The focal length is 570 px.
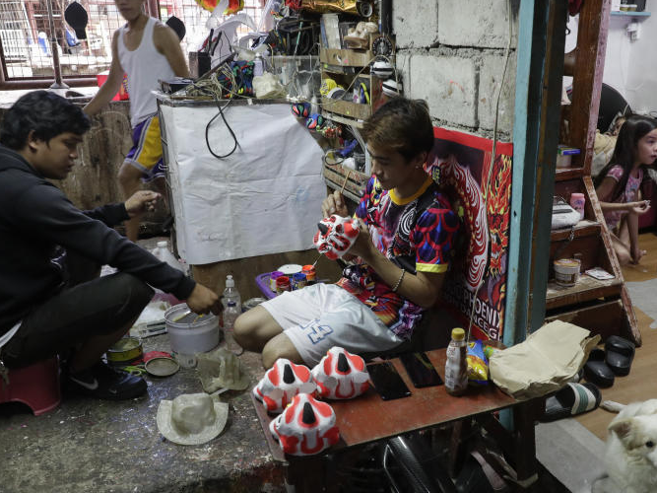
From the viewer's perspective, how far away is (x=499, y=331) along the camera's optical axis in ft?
7.30

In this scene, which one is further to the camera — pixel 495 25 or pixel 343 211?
pixel 343 211

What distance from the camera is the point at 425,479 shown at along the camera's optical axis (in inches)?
84.9

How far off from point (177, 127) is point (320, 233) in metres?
1.72

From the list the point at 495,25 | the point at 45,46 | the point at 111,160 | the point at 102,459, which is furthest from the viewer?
the point at 45,46

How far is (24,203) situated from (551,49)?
2133mm

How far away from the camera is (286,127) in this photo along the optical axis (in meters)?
3.79

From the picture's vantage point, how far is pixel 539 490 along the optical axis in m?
2.20

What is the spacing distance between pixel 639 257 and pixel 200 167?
3304 mm

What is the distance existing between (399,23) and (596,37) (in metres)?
1.20

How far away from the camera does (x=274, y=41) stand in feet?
13.2

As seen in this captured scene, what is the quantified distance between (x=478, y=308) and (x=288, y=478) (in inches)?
41.4

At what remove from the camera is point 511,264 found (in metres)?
2.09

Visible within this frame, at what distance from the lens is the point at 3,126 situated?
104 inches

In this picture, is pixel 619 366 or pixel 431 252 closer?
pixel 431 252

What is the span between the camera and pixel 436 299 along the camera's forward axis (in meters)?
2.34

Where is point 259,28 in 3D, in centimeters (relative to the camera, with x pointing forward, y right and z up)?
(507, -59, 191)

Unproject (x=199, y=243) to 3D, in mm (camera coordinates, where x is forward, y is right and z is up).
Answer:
(3721, -811, 22)

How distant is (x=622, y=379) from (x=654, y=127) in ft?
6.83

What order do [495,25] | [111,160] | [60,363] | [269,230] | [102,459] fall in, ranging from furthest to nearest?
[111,160]
[269,230]
[60,363]
[102,459]
[495,25]

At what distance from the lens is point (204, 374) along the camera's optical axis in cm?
310

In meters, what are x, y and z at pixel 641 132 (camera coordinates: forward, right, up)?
(3.88, 2.23, 0.81)
